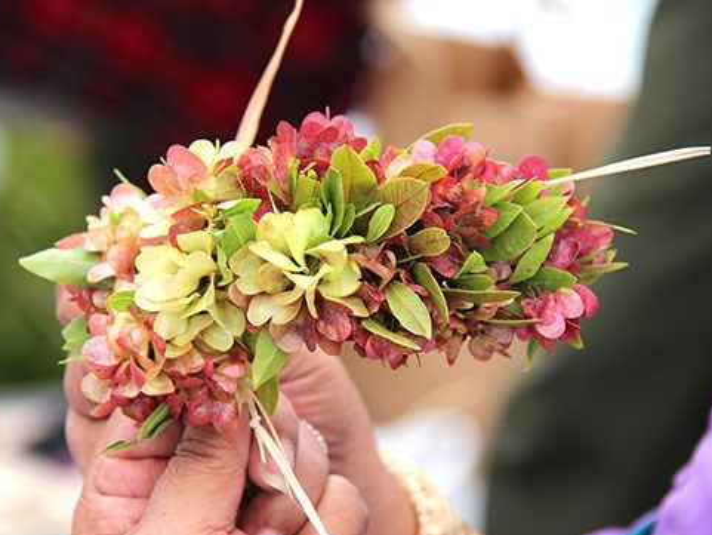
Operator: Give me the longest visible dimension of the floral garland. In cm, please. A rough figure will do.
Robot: 24 cm.
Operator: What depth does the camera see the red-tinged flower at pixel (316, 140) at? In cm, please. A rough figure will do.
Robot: 67 cm.
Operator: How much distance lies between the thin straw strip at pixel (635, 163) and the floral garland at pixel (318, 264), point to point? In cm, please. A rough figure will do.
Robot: 15 cm.
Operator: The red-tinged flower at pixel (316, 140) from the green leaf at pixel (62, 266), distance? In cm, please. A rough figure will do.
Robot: 13 cm.
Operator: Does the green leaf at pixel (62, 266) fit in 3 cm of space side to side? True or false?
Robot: True.
